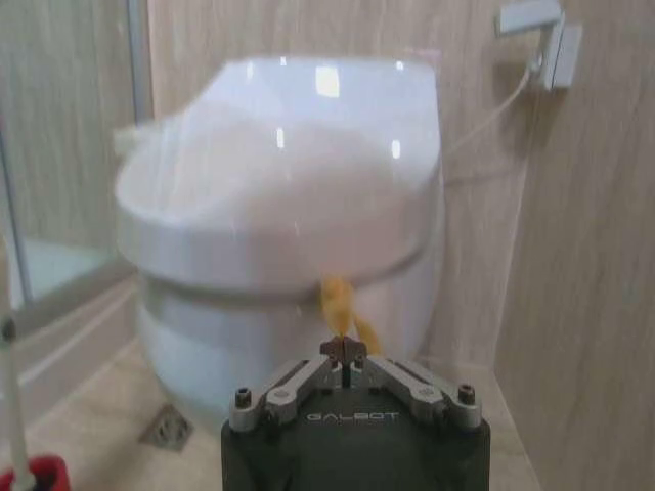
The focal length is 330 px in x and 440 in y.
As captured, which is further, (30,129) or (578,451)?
(30,129)

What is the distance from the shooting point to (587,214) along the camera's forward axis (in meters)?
0.567

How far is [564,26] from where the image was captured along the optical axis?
0.675 metres

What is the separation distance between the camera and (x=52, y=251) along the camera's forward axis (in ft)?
2.608

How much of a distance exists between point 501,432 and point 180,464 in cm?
61.4

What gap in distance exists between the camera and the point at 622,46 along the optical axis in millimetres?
538

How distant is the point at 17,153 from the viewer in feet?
2.351

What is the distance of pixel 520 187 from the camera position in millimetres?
857

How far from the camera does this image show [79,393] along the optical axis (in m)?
0.632

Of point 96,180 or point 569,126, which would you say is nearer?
point 569,126

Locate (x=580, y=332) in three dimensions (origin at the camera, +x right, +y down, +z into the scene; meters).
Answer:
(0.408, 0.101, 0.542)

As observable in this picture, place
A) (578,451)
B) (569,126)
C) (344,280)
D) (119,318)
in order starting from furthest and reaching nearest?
(119,318), (569,126), (578,451), (344,280)

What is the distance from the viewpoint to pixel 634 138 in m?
0.487

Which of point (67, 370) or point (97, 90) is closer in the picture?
point (67, 370)

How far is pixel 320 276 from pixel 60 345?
31.27 inches

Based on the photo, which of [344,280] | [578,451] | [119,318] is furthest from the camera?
[119,318]

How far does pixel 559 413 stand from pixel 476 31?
26.75 inches

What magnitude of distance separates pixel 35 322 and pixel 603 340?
3.631 ft

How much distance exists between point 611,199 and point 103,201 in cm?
116.5

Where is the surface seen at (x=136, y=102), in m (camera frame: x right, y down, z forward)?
(-0.569, -0.323, 0.957)

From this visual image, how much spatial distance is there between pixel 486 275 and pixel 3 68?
114.6 centimetres

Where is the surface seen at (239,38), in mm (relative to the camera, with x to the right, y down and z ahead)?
(-253, -438, 907)

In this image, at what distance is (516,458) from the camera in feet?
2.043
